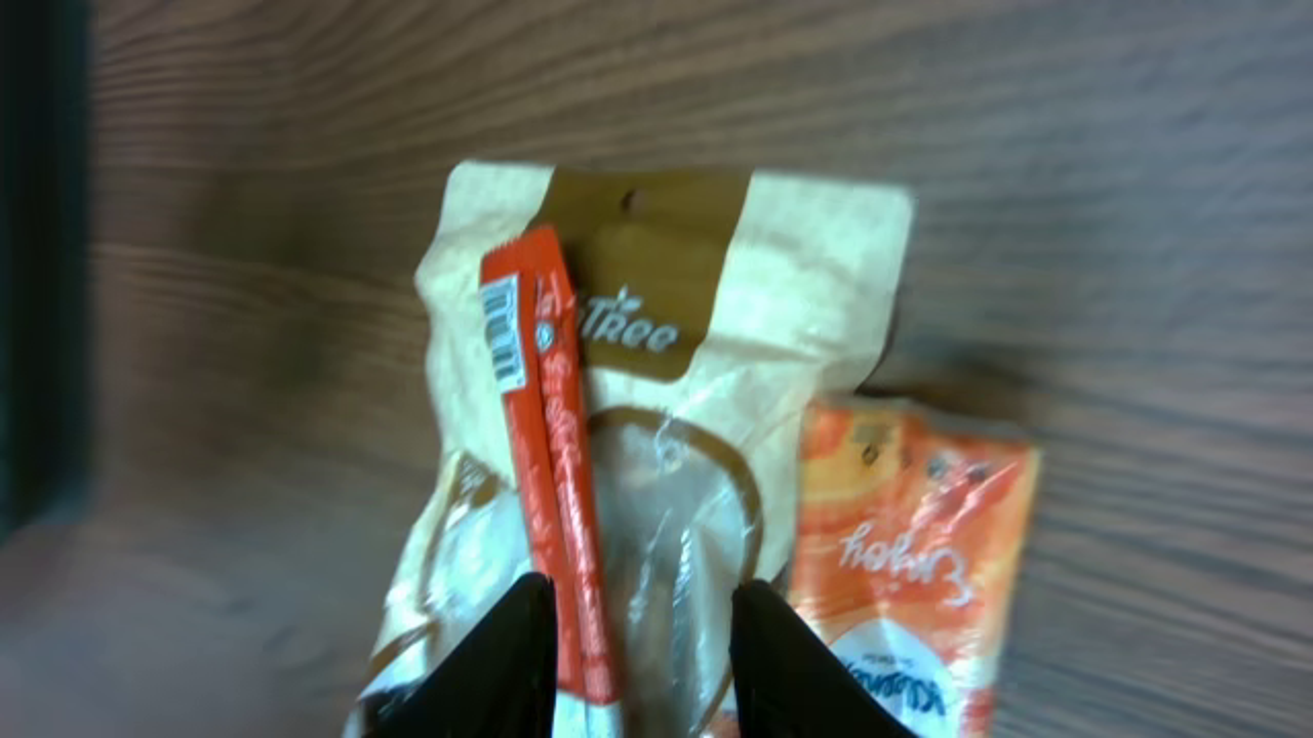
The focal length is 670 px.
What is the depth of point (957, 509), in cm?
14.2
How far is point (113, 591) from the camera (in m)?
0.380
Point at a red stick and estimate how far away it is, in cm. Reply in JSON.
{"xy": [538, 452], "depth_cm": 18.0}
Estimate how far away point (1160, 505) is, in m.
0.149
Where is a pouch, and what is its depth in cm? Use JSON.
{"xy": [678, 267], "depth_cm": 18.4}
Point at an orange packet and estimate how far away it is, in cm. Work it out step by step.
Location: (916, 554)
Edge pixels: (795, 549), (1012, 591)
Size in pixels = sqrt((1012 - 795)^2 + (591 - 549)^2) = 221 px
Real size ≈ 4.6 cm
Depth = focal length * real size / size in pixels = 670 * 4.6 / 221 = 13.9 cm
